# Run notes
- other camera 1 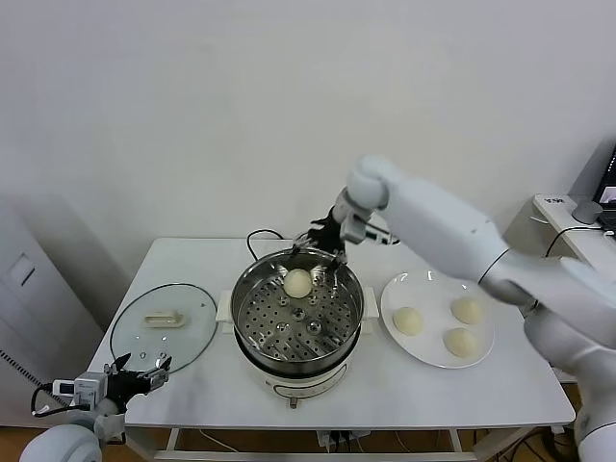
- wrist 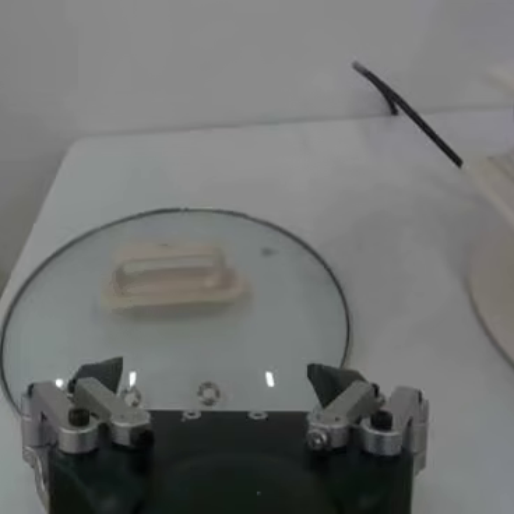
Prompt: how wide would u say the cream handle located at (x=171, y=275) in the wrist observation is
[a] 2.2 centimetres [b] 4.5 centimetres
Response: [b]

